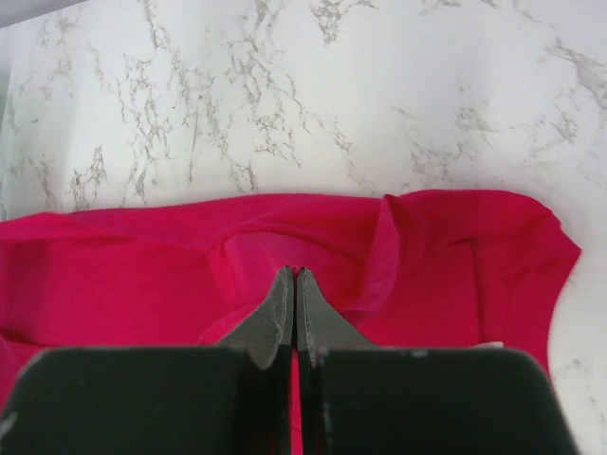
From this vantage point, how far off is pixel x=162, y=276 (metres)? Depth: 0.392 m.
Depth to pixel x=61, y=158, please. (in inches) Its depth is about 19.4 in.
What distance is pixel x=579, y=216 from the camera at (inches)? It's about 10.1 in away.
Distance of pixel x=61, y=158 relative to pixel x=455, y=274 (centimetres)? approx 50.4 cm
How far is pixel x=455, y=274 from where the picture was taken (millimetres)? Maybe 276 mm.
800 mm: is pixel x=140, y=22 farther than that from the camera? no
